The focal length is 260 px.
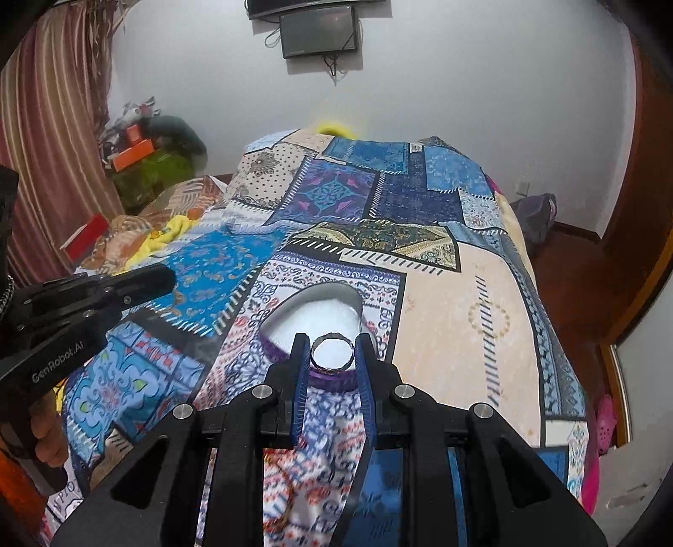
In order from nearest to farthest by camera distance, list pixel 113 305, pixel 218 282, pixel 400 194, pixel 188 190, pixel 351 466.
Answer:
pixel 113 305
pixel 351 466
pixel 218 282
pixel 400 194
pixel 188 190

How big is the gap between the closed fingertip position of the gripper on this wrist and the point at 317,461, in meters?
0.096

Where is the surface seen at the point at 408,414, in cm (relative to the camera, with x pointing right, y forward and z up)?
(2.4, 6.8, -4.1)

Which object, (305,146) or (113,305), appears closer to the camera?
(113,305)

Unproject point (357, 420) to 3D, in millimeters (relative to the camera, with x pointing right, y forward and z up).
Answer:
(23, 177, -108)

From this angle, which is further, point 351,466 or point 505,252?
point 505,252

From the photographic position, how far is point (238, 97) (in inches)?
48.64

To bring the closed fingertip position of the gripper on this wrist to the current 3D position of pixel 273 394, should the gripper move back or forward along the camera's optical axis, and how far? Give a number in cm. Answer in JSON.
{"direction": "back", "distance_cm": 5.4}

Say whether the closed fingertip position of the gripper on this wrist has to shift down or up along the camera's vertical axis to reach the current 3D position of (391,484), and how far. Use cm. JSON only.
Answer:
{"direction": "down", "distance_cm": 10.3}

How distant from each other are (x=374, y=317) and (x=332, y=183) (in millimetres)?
428

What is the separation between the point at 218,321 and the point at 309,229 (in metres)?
0.214

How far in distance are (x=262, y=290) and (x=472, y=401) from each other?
0.248 metres

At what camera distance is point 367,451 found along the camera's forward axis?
155mm

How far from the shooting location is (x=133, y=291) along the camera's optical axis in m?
0.113

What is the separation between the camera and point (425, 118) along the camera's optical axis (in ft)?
3.729

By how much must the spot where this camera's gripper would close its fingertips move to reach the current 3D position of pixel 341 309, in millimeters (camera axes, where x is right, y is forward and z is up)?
(12, 118, 6)

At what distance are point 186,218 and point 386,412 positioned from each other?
76.1cm

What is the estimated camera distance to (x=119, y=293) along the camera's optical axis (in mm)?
105

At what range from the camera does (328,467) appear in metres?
0.146

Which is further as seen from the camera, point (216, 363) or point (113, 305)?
point (216, 363)

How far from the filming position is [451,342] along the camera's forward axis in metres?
0.233

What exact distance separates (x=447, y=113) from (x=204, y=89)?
1479 mm

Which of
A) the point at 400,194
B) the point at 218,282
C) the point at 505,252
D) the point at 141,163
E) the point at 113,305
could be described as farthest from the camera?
the point at 141,163

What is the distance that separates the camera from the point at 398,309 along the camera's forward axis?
0.267 metres

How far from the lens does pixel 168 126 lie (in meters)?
1.187

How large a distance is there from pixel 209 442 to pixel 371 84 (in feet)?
4.898

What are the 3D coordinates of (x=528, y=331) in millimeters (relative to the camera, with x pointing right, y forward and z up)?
(227, 225, -60)
